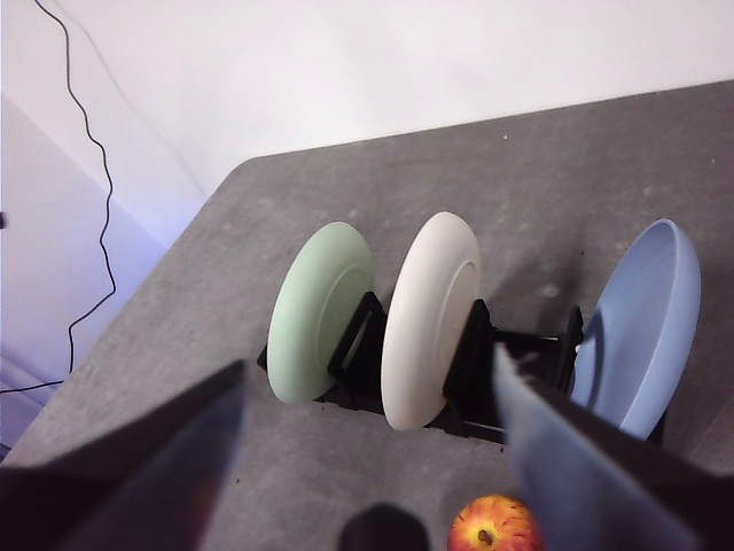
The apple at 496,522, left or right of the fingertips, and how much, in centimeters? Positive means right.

+8.7

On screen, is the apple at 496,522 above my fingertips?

no

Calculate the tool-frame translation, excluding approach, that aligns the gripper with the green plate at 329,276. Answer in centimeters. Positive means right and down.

(-4.3, +10.8)

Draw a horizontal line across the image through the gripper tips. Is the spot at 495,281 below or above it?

above

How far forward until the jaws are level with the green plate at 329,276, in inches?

13.5

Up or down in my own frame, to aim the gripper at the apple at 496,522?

down

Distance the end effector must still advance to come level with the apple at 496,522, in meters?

0.169

